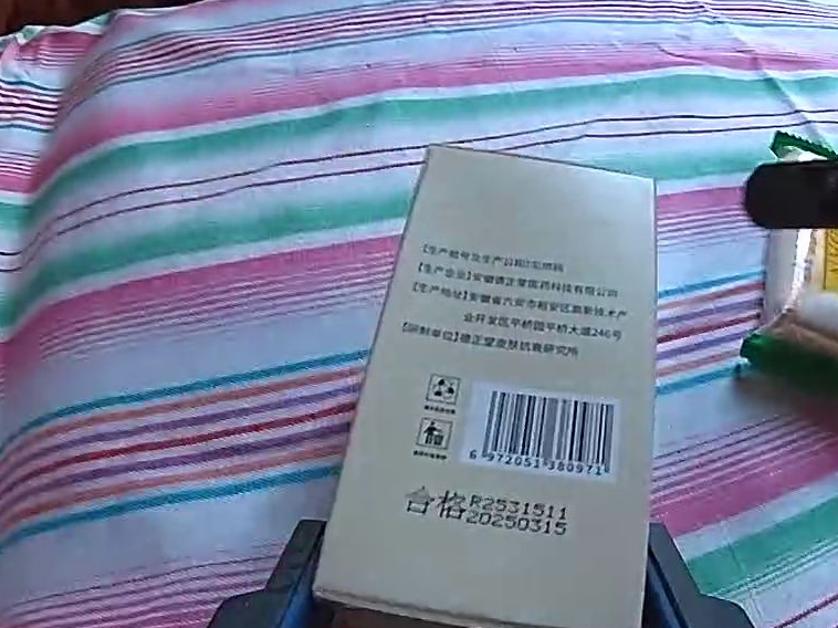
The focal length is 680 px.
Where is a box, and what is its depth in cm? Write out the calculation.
Position in the image: (491, 499)
Endpoints: (364, 384), (651, 430)
Size in the image = √((651 − 364)² + (430 − 384)²) = 291 px
Real size ≈ 4.5 cm
Distance = focal length × real size / size in the image = 680 × 4.5 / 291 = 10.5 cm
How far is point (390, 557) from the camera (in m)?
0.094
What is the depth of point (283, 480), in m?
0.158
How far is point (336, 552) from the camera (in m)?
0.094
